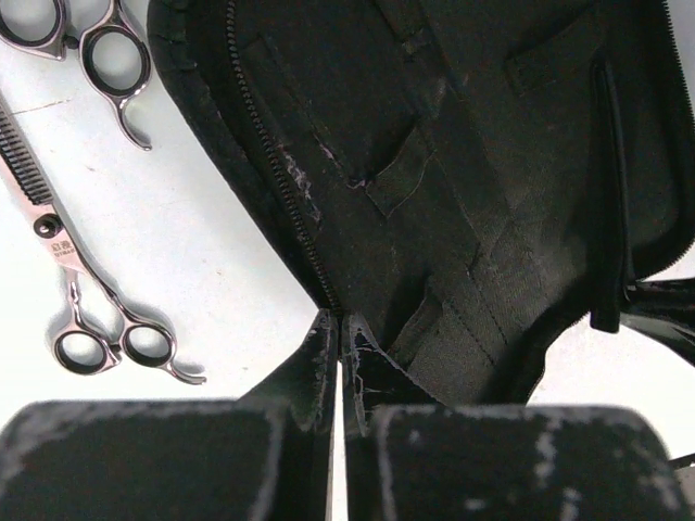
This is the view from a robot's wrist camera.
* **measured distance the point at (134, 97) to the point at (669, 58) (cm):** 22.0
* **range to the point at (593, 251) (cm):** 23.3
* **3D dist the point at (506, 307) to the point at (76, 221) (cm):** 19.9
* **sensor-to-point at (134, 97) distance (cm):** 17.7
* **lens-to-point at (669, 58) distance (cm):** 19.6
